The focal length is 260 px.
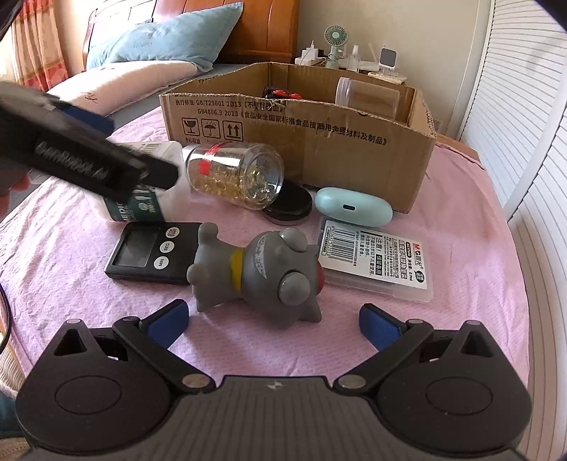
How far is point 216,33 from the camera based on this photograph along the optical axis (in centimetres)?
81.5

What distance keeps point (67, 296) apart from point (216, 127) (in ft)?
0.61

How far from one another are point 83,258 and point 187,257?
0.10 meters

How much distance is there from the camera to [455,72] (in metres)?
0.79

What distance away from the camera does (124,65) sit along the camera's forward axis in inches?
29.49

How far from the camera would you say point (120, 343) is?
0.241ft

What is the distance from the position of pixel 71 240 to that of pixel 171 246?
0.365 ft

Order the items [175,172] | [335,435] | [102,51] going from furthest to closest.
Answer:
[102,51] → [175,172] → [335,435]

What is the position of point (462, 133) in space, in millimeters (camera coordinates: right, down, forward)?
(861, -507, 912)

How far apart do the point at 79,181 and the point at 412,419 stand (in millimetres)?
122

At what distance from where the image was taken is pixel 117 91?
1.884 feet

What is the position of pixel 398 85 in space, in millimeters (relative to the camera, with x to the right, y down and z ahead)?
(182, -234, 309)

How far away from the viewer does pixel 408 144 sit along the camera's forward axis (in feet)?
0.52

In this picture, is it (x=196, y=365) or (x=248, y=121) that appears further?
(x=248, y=121)

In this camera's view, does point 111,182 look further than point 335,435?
Yes

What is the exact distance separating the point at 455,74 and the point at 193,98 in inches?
49.15

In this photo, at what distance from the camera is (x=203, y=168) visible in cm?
17.8

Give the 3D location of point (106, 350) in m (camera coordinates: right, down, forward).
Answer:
(-0.060, 0.038, 0.074)

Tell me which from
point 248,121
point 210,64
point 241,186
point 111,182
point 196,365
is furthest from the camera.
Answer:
point 210,64

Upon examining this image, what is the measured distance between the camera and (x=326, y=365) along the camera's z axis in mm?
128

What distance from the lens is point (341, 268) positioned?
16.1 centimetres

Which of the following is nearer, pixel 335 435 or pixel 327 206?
pixel 335 435

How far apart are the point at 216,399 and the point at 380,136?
0.18m
